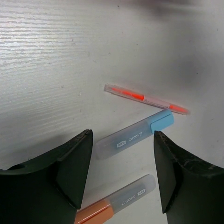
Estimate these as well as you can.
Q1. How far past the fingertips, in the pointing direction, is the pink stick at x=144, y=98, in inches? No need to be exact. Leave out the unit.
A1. 3

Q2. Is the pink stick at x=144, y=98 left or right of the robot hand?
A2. right

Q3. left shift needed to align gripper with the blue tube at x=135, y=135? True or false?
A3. false

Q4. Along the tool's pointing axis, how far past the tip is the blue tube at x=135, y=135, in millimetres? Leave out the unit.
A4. 40

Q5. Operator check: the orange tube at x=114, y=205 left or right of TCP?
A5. left

